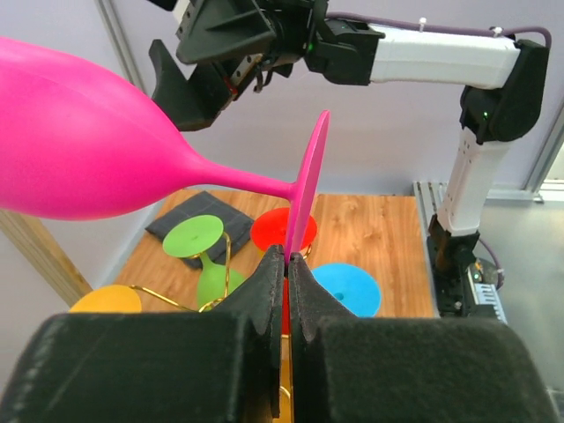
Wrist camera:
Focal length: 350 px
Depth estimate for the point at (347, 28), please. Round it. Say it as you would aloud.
thirty-seven centimetres
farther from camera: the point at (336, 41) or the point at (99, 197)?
the point at (336, 41)
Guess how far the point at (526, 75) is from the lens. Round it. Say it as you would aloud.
forty-one centimetres
